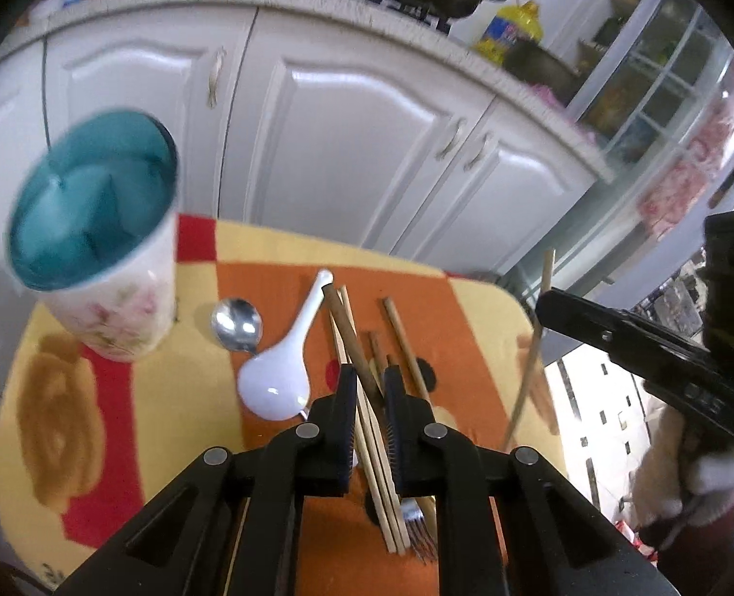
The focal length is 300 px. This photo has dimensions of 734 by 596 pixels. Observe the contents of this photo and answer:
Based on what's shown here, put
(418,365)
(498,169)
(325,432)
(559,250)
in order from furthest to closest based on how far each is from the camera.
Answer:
(559,250), (498,169), (418,365), (325,432)

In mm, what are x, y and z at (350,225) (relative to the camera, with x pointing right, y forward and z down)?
(-40, 688, -170)

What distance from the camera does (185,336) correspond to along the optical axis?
204 mm

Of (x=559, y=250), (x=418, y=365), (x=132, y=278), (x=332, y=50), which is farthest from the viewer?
(x=559, y=250)

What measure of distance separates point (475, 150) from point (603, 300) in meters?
0.53

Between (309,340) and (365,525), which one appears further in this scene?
(309,340)

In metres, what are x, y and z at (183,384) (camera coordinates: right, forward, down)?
(-0.135, 0.183, 0.063)

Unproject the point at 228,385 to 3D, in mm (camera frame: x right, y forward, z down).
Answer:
(-103, 198, 64)

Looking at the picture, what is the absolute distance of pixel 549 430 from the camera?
11.38 inches

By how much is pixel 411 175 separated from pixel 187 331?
53.0 cm

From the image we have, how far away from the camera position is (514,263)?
2.978 feet

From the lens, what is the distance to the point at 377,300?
0.989ft

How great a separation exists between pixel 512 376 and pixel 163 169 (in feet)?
1.26

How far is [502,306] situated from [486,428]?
18.5cm

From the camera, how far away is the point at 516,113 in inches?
18.22

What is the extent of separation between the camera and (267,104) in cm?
41.0

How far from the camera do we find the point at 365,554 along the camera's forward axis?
15.6 cm

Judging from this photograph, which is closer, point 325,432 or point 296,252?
point 325,432

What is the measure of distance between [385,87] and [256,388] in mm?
489

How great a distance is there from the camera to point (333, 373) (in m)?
0.24

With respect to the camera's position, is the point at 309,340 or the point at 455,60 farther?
the point at 455,60

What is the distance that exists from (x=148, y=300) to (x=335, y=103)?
44.9cm

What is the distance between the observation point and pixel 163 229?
126mm
